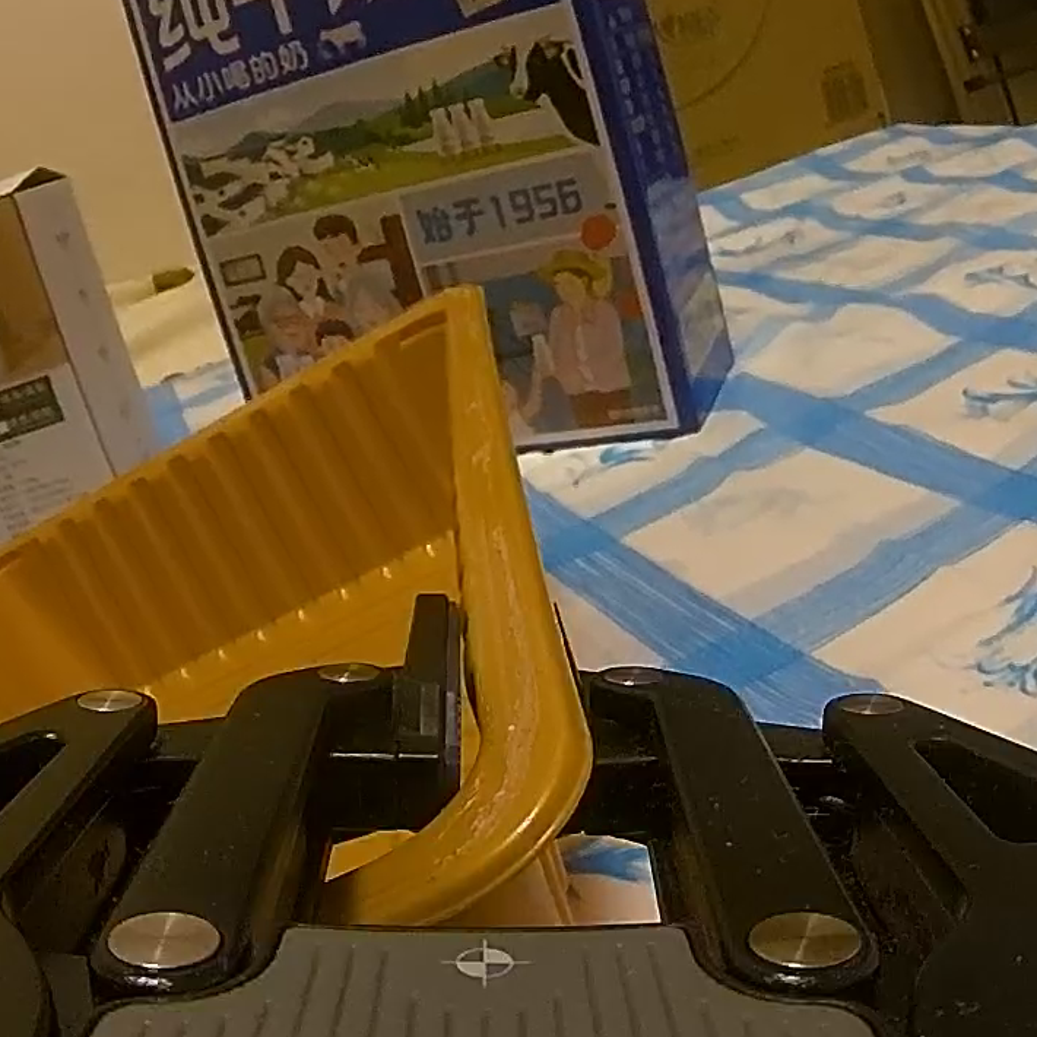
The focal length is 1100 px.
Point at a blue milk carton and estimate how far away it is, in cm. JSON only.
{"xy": [399, 48], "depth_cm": 44.9}
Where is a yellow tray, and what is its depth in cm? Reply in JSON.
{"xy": [278, 542], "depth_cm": 34.8}
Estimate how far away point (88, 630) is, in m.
0.343
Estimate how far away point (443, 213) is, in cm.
46.8
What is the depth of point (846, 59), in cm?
99.6
